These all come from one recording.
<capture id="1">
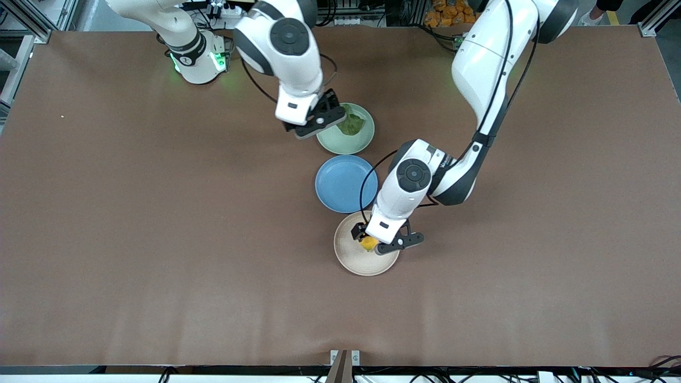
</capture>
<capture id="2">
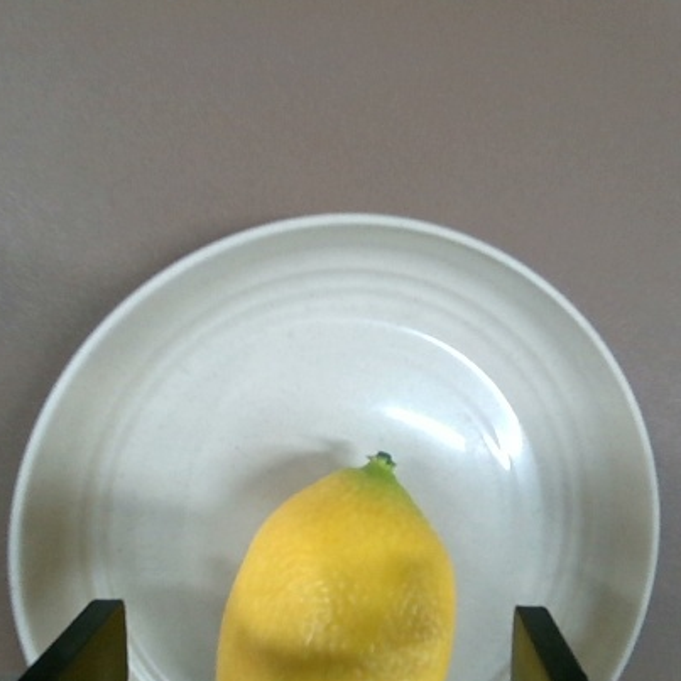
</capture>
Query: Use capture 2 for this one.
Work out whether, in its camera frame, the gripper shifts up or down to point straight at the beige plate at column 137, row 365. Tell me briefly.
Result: Nudge it up.
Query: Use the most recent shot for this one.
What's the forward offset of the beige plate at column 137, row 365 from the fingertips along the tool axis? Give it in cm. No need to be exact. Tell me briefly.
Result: I'd say 3 centimeters.
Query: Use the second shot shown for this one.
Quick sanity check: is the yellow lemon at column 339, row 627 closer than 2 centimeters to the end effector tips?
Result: yes
